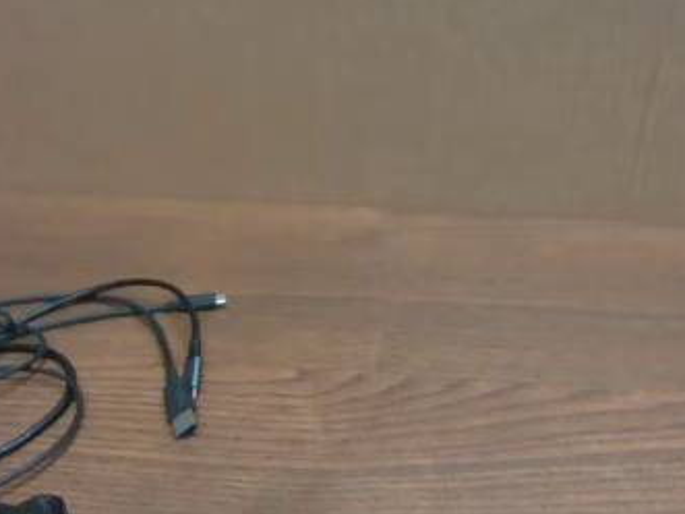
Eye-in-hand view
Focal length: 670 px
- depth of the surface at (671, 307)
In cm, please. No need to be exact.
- The distance between the lens and the surface at (671, 307) is 46 cm.
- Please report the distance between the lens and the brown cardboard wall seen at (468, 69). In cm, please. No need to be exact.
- The brown cardboard wall seen at (468, 69) has a depth from the camera of 56 cm.
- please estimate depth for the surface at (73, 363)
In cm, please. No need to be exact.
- The estimated depth of the surface at (73, 363) from the camera is 42 cm.
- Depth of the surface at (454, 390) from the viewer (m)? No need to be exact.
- Relative to the camera, the surface at (454, 390) sits at a depth of 0.38 m.
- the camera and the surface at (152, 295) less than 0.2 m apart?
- no
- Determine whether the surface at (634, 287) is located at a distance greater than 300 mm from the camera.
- yes
